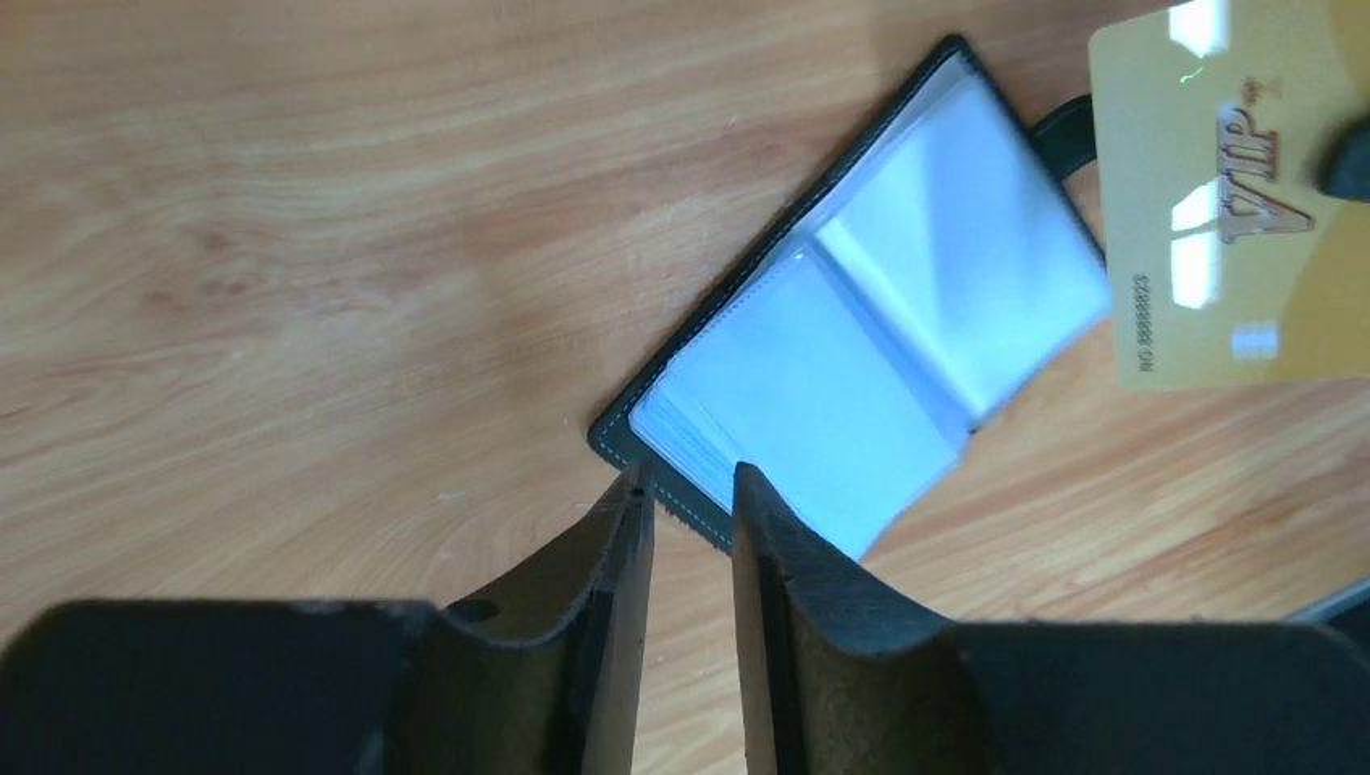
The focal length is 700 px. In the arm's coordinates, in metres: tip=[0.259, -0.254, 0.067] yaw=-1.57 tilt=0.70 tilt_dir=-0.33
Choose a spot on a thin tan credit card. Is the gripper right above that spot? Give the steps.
Thin tan credit card: at (1230, 76)
Where the gripper would land: (644, 416)
Gap right in the image: about 0.105 m
Gap up in the image: about 0.083 m
Image right, in the arm's axes = (cos(yaw), sin(yaw)) = (cos(-1.57), sin(-1.57)) = (0.001, -1.000)
Image up, in the arm's axes = (-sin(yaw), cos(yaw)) = (1.000, 0.001)
Move = gap right * image right + gap up * image up = 0.105 * (0.001, -1.000) + 0.083 * (1.000, 0.001) = (0.083, -0.105) m
Target = tip + move = (0.259, -0.254) + (0.083, -0.105) = (0.342, -0.359) m
Length of the move = sqrt(0.083^2 + (-0.105)^2) = 0.134 m
Lined up (within 0.02 m)? 0.134 >= 0.02, so no
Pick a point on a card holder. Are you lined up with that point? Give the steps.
Card holder: at (915, 286)
Where the gripper would land: (644, 416)
Gap right in the image: about 0.081 m
Gap up in the image: about 0.036 m
Image right, in the arm's axes = (cos(yaw), sin(yaw)) = (cos(-1.57), sin(-1.57)) = (0.001, -1.000)
Image up, in the arm's axes = (-sin(yaw), cos(yaw)) = (1.000, 0.001)
Move = gap right * image right + gap up * image up = 0.081 * (0.001, -1.000) + 0.036 * (1.000, 0.001) = (0.036, -0.081) m
Target = tip + move = (0.259, -0.254) + (0.036, -0.081) = (0.295, -0.335) m
Length of the move = sqrt(0.036^2 + (-0.081)^2) = 0.089 m
Lined up (within 0.02 m)? 0.089 >= 0.02, so no
